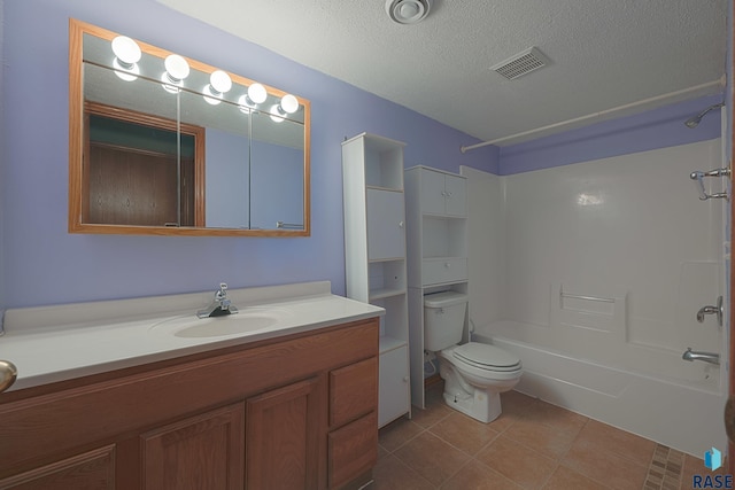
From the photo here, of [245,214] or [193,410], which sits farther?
[245,214]

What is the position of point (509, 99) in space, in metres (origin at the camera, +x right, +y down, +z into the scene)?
(1.05, -1.08, 2.14)

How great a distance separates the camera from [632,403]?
1796 millimetres

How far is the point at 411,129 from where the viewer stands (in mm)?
2318

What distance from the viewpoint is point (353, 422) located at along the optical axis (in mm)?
1296

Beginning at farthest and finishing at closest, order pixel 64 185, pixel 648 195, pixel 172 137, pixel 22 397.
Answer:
pixel 648 195 > pixel 172 137 > pixel 64 185 > pixel 22 397

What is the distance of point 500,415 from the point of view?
1991mm

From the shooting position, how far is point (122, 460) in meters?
0.81

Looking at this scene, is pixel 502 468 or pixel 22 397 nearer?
pixel 22 397

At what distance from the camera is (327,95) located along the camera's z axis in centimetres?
182

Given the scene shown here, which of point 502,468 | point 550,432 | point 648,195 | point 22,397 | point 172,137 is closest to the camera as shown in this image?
point 22,397

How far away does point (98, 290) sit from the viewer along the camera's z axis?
3.76 ft

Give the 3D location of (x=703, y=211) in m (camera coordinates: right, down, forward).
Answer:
(2.40, -0.24, 2.07)

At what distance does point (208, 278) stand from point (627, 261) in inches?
121

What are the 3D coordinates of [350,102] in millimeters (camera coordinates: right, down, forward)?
(-111, -952, 1936)

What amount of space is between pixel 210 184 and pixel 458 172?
214 cm

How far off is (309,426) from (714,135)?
3.19m

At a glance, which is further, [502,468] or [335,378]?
[502,468]

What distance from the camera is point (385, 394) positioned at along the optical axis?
1790mm

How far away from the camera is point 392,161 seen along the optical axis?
2018 millimetres

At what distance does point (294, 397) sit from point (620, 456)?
1846 millimetres

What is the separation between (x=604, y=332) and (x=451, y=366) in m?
1.45

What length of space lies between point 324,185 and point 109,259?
42.7 inches
